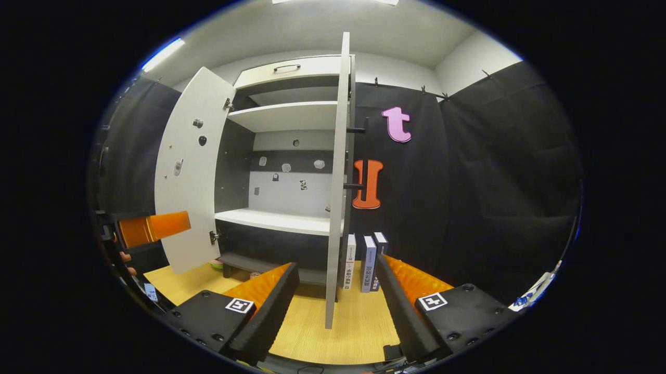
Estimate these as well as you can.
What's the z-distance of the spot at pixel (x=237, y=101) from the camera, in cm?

50.0 cm

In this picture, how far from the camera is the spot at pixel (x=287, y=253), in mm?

631 mm

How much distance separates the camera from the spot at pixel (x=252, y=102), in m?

0.608 m

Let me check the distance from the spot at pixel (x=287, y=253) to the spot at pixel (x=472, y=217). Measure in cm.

95.2 cm

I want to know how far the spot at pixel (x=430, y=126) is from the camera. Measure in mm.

835 mm

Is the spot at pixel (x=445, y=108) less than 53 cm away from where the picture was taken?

no

